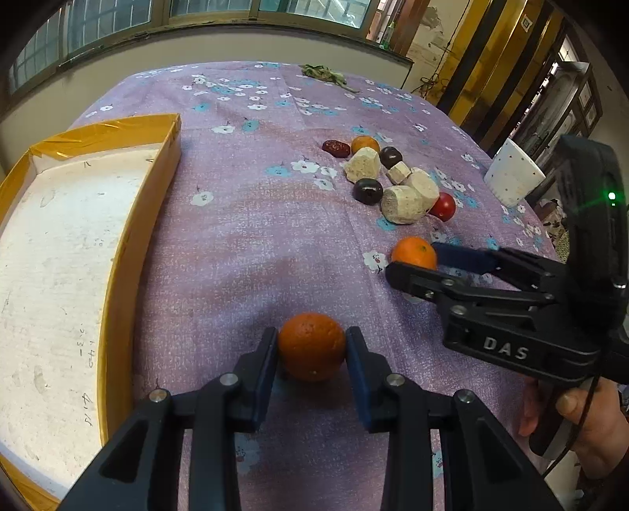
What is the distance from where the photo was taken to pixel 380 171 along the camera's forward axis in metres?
0.238

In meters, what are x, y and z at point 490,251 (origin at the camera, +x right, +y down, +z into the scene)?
(0.136, -0.015, 0.146)

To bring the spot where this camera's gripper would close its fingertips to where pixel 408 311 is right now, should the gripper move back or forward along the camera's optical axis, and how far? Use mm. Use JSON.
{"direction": "forward", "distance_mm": 27}

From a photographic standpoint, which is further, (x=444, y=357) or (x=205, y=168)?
(x=205, y=168)

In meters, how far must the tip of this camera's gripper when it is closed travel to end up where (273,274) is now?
0.045

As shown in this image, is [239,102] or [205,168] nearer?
[205,168]

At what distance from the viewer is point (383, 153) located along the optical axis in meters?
0.241

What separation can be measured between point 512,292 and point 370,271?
9.9 cm

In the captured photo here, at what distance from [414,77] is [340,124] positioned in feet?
4.412

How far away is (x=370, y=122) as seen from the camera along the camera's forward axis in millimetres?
319

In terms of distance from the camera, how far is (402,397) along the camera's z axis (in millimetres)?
68

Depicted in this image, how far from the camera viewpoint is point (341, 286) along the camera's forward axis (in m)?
0.157

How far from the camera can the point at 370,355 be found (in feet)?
0.308

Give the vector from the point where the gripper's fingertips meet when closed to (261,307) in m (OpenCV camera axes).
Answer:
(-0.028, -0.014, 0.007)

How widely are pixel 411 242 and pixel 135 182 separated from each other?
0.762 ft

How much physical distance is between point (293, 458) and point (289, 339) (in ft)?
0.219

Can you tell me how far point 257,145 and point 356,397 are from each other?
235 mm

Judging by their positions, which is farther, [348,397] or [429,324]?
[429,324]

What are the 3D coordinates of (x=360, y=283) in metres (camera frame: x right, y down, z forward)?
(0.034, 0.009, 0.161)

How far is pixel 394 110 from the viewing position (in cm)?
40.7

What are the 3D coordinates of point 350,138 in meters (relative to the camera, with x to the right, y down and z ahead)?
(0.048, -0.160, 0.260)

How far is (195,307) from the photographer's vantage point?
12.7 cm

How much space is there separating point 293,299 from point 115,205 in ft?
0.541

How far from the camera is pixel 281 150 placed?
0.221 m

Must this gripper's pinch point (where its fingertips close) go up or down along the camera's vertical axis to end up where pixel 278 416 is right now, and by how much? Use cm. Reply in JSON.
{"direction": "down", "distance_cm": 4.0}

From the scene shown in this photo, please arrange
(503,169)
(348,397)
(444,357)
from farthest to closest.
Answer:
1. (503,169)
2. (444,357)
3. (348,397)

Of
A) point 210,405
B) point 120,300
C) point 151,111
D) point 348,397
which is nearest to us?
point 210,405
